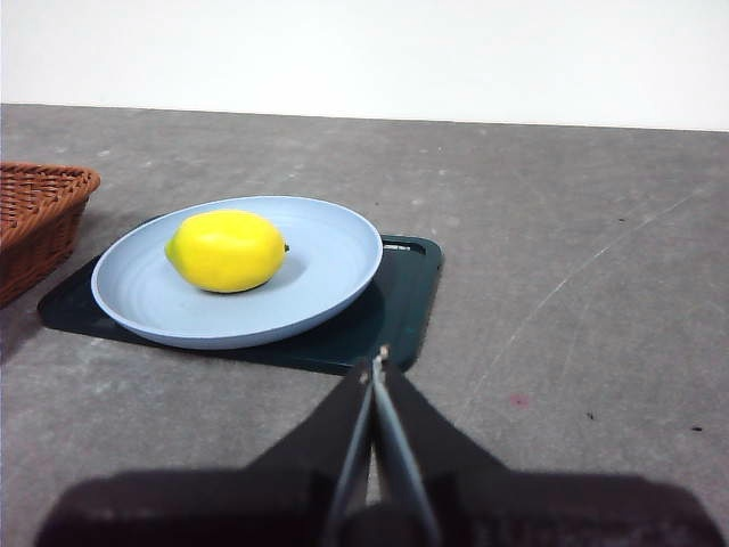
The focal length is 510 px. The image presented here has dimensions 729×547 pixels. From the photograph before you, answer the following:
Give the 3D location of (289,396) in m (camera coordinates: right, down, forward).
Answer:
(-0.048, 0.071, 0.292)

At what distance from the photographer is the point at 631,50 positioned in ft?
2.111

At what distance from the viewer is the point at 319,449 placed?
3.33 inches

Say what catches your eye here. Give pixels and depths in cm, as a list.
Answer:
- lemon (226, 248): 33.4 cm
- basket (35, 223): 35.1 cm
- plate (329, 286): 36.4 cm

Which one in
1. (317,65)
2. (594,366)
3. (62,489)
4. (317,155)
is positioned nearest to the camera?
(62,489)

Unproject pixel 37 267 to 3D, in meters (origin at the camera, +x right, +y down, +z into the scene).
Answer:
(-0.248, -0.003, 0.380)

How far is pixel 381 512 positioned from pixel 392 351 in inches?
9.52

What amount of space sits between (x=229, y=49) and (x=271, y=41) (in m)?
0.066

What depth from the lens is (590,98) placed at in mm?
682

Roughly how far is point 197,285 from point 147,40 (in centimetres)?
57.4

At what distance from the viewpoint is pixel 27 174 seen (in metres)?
0.430

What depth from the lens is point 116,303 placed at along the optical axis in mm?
336

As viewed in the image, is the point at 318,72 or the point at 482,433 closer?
the point at 482,433

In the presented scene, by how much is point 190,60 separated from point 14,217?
417 millimetres

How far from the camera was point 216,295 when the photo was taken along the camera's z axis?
36.2cm

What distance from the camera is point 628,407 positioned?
28.0cm

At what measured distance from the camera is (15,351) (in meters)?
0.329

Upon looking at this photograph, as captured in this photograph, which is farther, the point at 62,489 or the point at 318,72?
the point at 318,72
